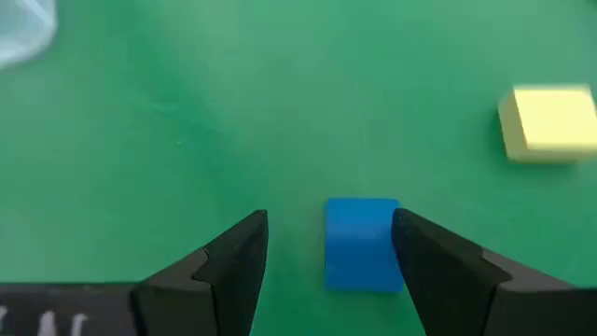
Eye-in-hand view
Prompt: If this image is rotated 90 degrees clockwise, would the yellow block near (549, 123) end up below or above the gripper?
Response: below

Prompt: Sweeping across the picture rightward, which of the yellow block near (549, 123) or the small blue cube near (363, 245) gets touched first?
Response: the small blue cube

